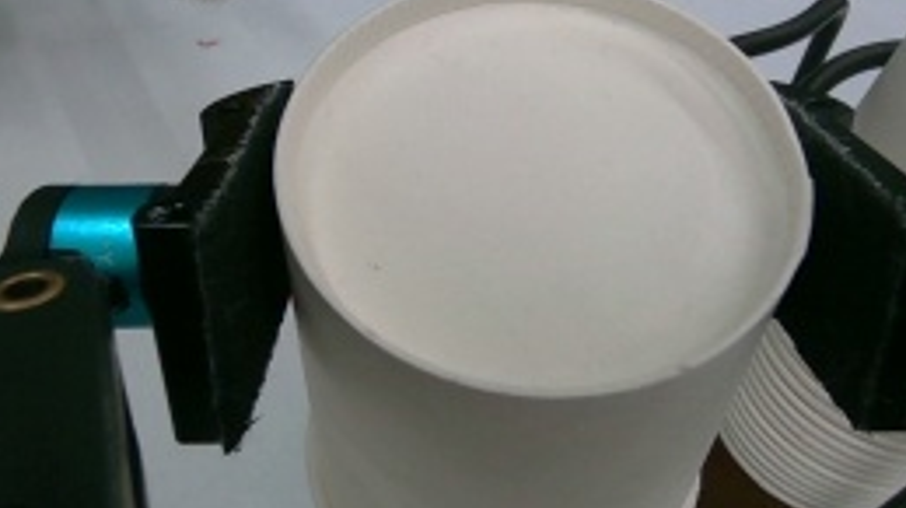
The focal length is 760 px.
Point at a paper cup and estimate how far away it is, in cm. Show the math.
Position in the image: (543, 176)
Edges: (295, 285), (785, 285)
Apparent span = 785 - 295 = 490 px
True span ≈ 5.1 cm
Distance = focal length · true span / apparent span = 760 · 5.1 / 490 = 7.9 cm
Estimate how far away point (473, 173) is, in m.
0.088
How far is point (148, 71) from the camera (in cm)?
38.4
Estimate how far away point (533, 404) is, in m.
0.071
